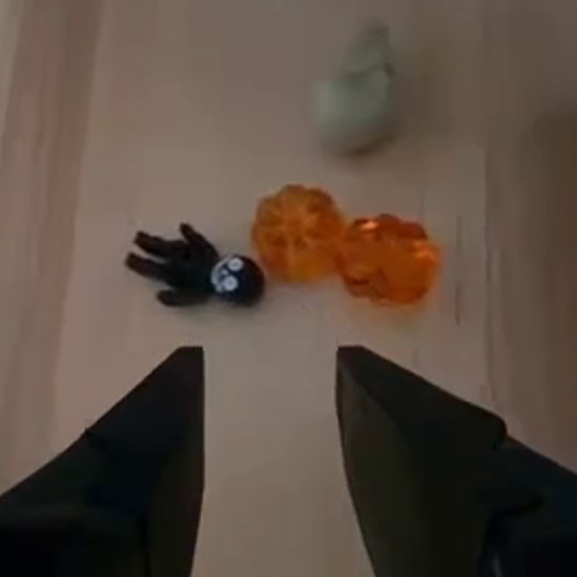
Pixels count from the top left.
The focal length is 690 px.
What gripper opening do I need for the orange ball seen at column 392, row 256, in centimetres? Just about 2.2 centimetres.
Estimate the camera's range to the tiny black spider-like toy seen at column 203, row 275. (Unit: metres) Somewhere near 0.168 metres.
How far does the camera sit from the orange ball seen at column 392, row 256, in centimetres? About 15.6 centimetres.
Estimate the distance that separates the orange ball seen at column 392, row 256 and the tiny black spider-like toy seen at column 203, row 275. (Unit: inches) Roughly 1.8 inches.
